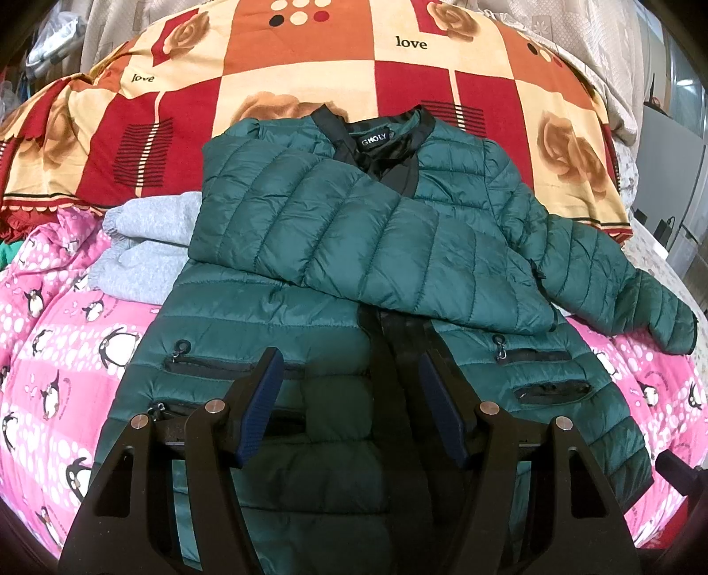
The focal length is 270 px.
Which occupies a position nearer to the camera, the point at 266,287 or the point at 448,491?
the point at 448,491

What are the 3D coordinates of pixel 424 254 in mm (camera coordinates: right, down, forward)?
(66, -32, 236)

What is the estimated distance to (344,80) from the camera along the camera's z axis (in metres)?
0.34

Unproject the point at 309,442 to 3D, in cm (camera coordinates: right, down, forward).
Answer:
(-2.3, 8.5, 13.3)

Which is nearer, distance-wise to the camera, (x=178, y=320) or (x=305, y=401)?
(x=305, y=401)

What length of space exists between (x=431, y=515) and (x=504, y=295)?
0.20 m

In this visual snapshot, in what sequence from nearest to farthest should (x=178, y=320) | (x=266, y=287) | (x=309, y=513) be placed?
1. (x=309, y=513)
2. (x=178, y=320)
3. (x=266, y=287)

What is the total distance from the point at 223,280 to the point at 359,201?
0.508 ft

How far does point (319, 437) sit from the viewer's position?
0.14 metres

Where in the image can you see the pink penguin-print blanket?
(53, 336)

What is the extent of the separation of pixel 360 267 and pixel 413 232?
0.06m

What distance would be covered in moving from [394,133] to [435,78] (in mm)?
154

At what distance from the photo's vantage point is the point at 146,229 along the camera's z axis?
0.29m

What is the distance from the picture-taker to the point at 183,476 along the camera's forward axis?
0.347ft

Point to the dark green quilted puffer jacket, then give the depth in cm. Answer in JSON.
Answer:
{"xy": [354, 248], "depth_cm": 23.4}

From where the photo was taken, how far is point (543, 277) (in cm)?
26.9

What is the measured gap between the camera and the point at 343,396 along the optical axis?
158 millimetres

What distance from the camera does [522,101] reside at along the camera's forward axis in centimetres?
33.6

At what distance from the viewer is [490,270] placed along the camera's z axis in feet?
0.82
